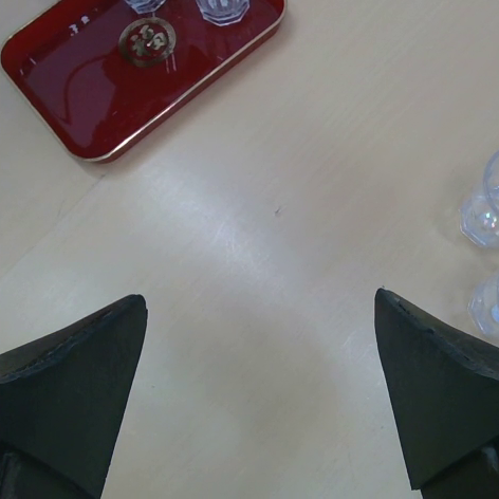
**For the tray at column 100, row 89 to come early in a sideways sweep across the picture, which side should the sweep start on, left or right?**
left

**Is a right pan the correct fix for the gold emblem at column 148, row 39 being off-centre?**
no

